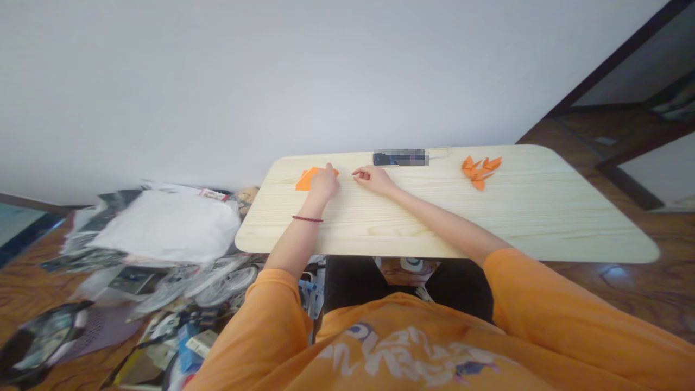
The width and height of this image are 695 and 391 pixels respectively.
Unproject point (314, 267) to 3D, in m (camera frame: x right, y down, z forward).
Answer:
(-0.194, 0.488, 0.911)

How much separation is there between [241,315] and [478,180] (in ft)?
1.747

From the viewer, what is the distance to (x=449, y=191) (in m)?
0.401

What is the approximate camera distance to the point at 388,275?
2.862 feet

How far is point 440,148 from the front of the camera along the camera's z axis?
1.633ft

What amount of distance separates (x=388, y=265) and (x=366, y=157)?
0.785m

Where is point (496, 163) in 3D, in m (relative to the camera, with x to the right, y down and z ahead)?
(0.358, -0.112, 0.428)

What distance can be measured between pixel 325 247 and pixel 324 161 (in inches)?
13.32

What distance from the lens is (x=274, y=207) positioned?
0.443 meters

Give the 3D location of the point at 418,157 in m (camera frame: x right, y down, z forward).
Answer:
(0.178, -0.139, 0.456)

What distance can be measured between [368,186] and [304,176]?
20.0 centimetres

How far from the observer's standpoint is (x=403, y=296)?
40.4 centimetres

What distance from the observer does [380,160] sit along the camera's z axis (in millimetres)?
497

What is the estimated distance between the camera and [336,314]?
1.220ft

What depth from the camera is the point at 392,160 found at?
47.6 cm

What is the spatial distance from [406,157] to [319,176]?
0.799ft

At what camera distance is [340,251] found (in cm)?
33.7
